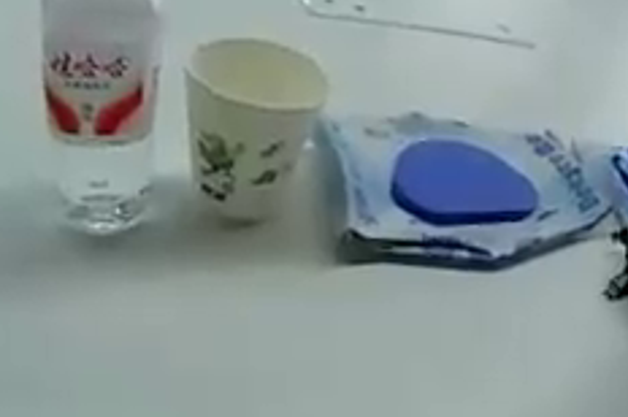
### To get the bottle onto the blue lid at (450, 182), is the required image direction down or up?
down

### The bottle is staying where it is; to get the blue lid there, must it go farther from the camera or closer to it?
closer

### Going by the photo, to move the blue lid to where the bottle is, would you go right or left?
left

### The blue lid doesn't move. Which way, right or left, does the paper cup need to travel in the image to reach it?
right

### Using the bottle as the origin, is the paper cup up or down along the image's vertical axis?
down

